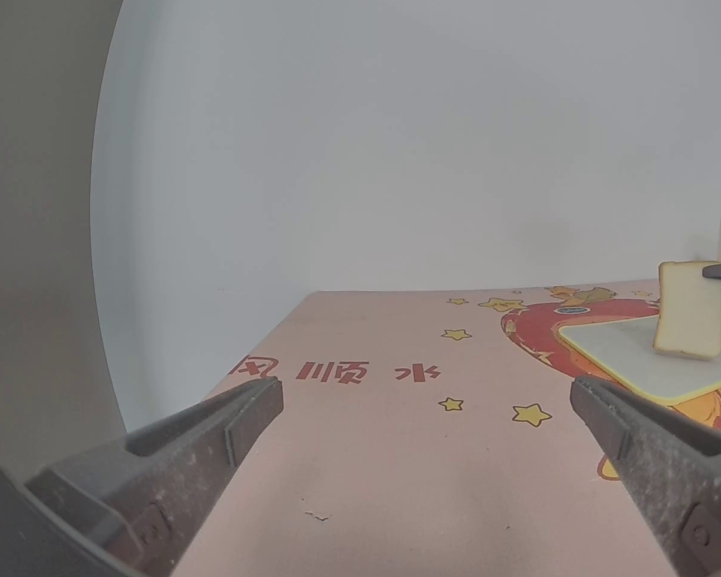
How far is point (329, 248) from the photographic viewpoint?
62.2cm

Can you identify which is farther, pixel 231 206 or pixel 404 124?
pixel 231 206

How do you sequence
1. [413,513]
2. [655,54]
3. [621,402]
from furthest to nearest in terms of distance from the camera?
[655,54] → [413,513] → [621,402]

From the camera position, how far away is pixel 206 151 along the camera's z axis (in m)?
0.603

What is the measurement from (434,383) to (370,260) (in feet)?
1.221

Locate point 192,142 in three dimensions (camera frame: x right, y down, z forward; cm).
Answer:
(-37.7, -29.7, 60.2)

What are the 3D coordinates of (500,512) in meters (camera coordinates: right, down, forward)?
(0.067, 0.122, 0.139)

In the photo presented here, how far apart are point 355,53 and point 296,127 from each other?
0.196 m

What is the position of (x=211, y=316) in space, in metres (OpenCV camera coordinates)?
(-0.329, 0.069, 0.680)

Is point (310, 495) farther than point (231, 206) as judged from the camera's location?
No

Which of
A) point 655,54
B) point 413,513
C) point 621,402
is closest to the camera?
point 621,402

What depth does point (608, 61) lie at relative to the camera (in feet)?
1.515

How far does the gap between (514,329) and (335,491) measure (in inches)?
12.41

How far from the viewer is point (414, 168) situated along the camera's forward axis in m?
0.573

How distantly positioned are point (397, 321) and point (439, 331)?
7.3 cm

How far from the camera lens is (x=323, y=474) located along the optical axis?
182mm

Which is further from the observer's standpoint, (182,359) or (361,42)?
(182,359)

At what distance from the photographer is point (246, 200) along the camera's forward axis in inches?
24.30

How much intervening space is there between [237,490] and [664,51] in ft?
3.758

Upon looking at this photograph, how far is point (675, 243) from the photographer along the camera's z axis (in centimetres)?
53.9

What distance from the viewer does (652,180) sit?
0.514 m

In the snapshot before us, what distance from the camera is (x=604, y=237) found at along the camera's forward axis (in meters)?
0.560

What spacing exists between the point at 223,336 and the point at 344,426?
1.772 ft
